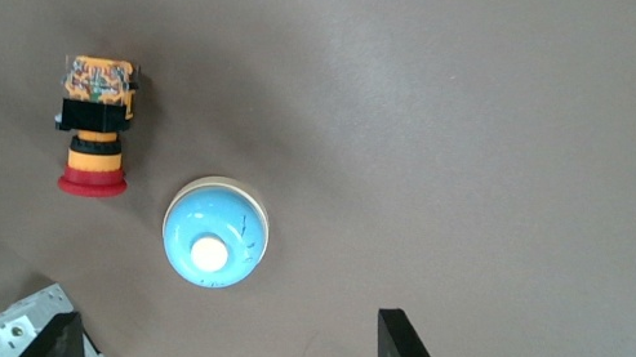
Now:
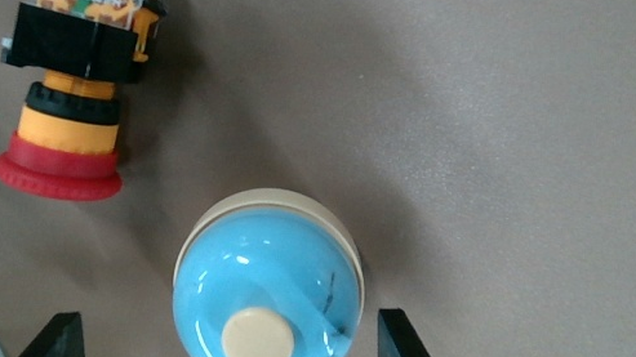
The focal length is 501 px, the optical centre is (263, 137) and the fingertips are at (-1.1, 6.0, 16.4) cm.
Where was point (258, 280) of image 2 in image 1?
[206, 224]
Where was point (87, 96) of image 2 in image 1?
[103, 141]
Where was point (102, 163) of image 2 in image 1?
[115, 175]
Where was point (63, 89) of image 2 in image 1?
[91, 139]
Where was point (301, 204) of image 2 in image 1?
[225, 182]
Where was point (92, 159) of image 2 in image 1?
[110, 174]
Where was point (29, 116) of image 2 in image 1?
[73, 155]
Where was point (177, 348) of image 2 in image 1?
[169, 271]
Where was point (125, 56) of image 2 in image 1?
[121, 118]
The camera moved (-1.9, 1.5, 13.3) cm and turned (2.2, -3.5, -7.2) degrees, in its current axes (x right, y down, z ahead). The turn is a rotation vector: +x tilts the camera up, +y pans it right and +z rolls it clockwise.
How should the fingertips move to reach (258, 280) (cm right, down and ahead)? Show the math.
Match in image 1: (206, 224)
Lens distortion: small
With the camera's turn undone = (206, 224) rotated by (-2.2, 3.5, 7.2) degrees = (225, 237)
Parallax in y = 237 − 280 = -43 px
Pixels from centre = 237 − 137 = 100 px
Depth = (focal length × move down − pixels from centre × move ahead) / parallax = (501 × 1.5 − 100 × 13.3) / (-43) = (751.5 − 1330) / (-43) = -578.5 / (-43) = 13.5 cm
Right of the camera = (x − centre x) × depth / focal length = (258 − 263) × 13.5 / 501 = -0.1 cm
Down from the camera = (y − centre y) × depth / focal length = (280 − 137) × 13.5 / 501 = 3.9 cm
From the fingertips = (right, down, depth) − fingertips = (-0.1, 3.9, 13.5) − (-1.1, 6.0, 16.4) = (1.0, -2.1, -2.9) cm
Is that point where the fingertips would close? no
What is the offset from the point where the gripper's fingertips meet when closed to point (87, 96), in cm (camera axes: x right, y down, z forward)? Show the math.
Match in image 1: (103, 141)
Lens distortion: small
With the camera's turn undone = (103, 141) rotated by (-2.2, 3.5, 7.2) degrees = (136, 142)
Parallax in x = 136 − 87 = 49 px
Pixels from centre = 136 − 263 = -127 px
Depth = (focal length × move right − pixels from centre × move ahead) / parallax = (501 × (-1.9) − (-127) × 13.3) / 49 = (-951.9 − (-1689.1)) / 49 = 737.2 / 49 = 15.0 cm
Right of the camera = (x − centre x) × depth / focal length = (87 − 263) × 15.0 / 501 = -5.3 cm
Down from the camera = (y − centre y) × depth / focal length = (96 − 137) × 15.0 / 501 = -1.2 cm
From the fingertips = (right, down, depth) − fingertips = (-5.3, -1.2, 15.0) − (-1.1, 6.0, 16.4) = (-4.2, -7.2, -1.4) cm
Is that point where the fingertips would close? no
